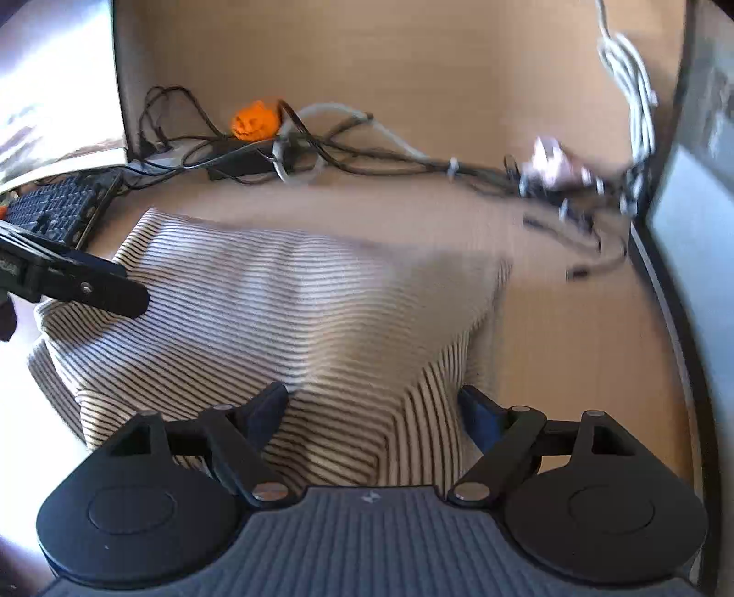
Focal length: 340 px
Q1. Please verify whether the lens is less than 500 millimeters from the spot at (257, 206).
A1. Yep.

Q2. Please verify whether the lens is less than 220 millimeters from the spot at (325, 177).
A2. Nope.

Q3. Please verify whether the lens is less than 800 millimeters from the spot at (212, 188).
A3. Yep.

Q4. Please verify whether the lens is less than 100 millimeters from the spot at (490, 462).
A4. Yep.

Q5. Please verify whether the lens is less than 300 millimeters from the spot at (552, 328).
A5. Yep.

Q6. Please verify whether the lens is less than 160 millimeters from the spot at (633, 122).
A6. Nope.

